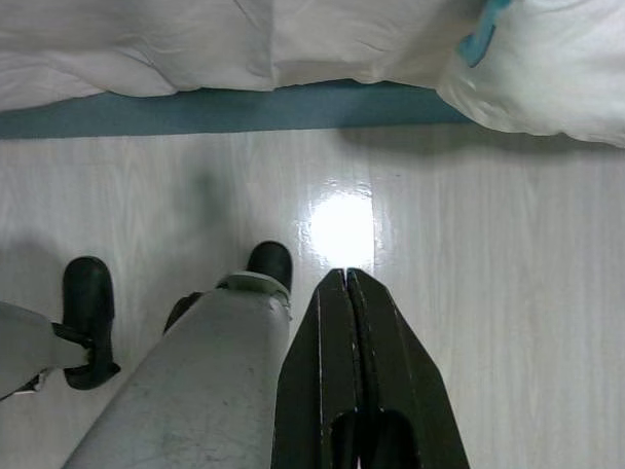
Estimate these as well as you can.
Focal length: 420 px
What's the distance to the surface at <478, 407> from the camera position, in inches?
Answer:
26.5 inches
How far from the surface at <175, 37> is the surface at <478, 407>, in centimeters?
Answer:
67.8 centimeters
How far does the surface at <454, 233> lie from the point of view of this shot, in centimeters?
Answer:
64.8 centimeters
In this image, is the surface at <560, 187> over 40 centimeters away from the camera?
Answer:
yes
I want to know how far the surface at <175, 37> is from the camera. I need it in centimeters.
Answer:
29.0 centimeters
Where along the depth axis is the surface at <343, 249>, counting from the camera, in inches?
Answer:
25.1 inches
